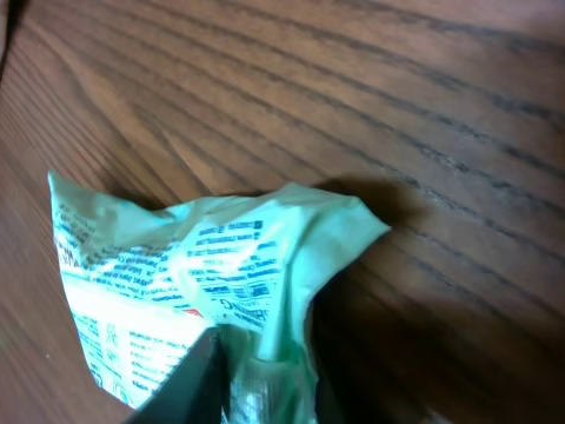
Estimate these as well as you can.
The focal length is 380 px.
Say which is more distant from the camera: the spot at pixel [499, 392] or the spot at pixel [104, 310].
The spot at pixel [104, 310]

Which is farther away in this picture, the spot at pixel [84, 141] or the spot at pixel [133, 326]?
The spot at pixel [84, 141]

Distance, the spot at pixel [85, 203] to the spot at pixel [499, 392]? Roughly is fine.
13 cm

Looking at this photo, what's the depth of the spot at pixel [480, 348]? Roughly is fine.
8 cm

